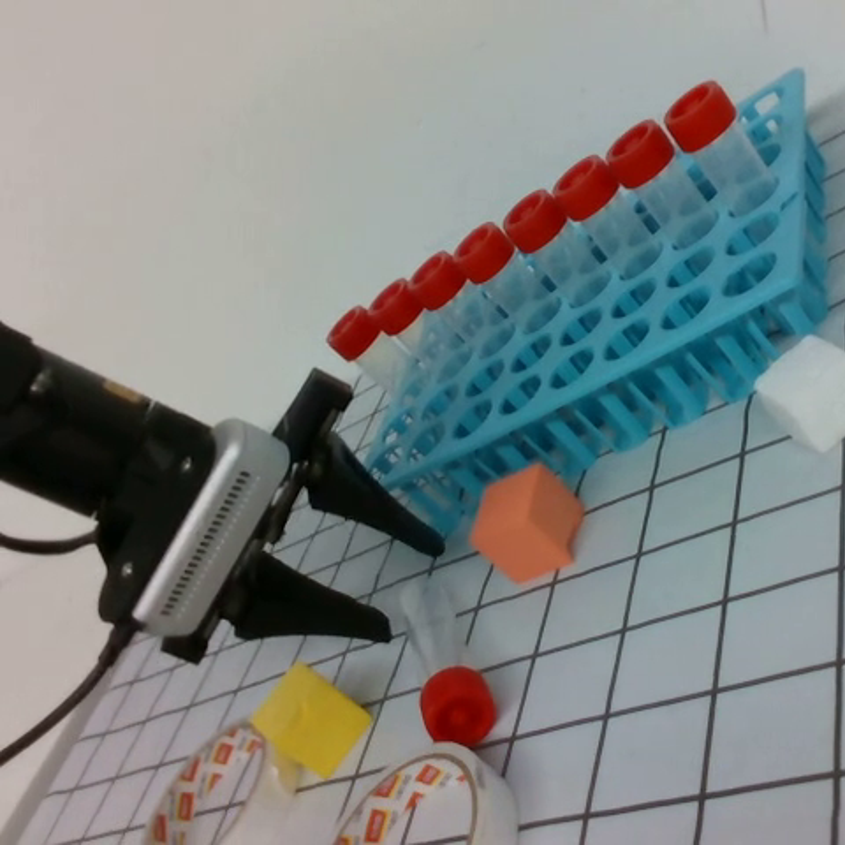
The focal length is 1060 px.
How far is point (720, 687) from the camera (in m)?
0.38
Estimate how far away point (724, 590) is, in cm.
40.9
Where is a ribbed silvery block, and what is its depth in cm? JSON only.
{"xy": [199, 530], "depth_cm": 40.1}
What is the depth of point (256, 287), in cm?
80.0
